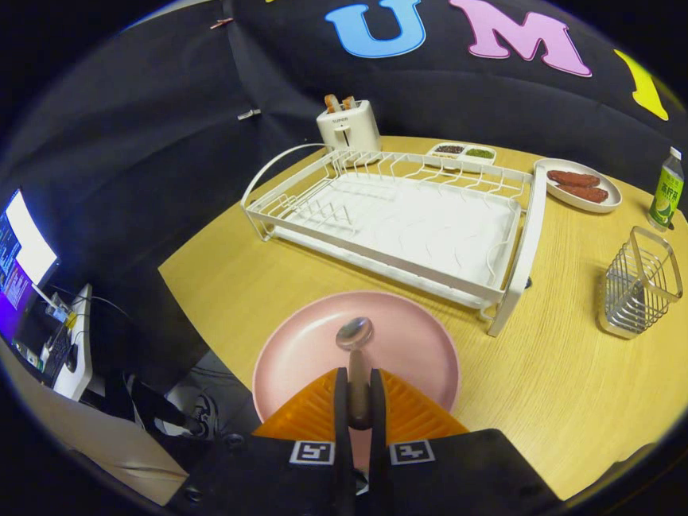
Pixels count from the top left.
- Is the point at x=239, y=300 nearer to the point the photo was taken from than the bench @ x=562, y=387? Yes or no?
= no
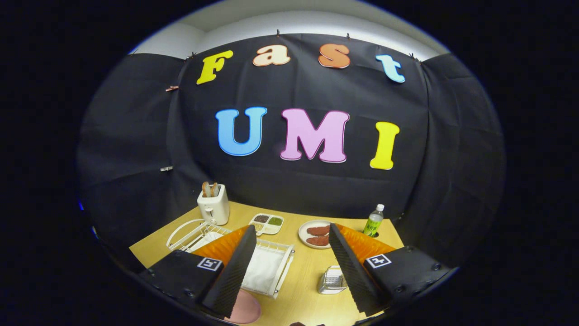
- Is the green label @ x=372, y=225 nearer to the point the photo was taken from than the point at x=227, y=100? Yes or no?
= yes
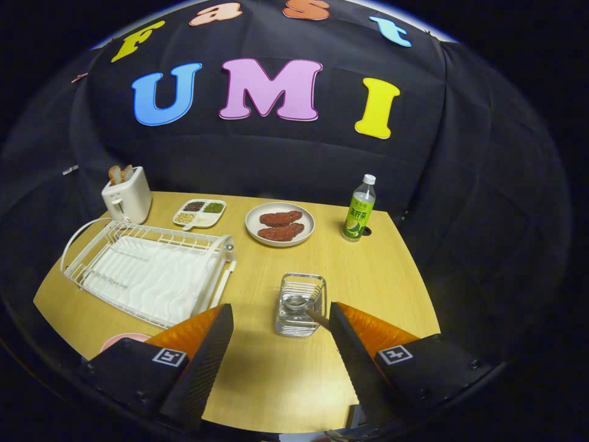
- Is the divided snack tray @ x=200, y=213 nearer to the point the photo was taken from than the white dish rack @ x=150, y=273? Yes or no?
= no
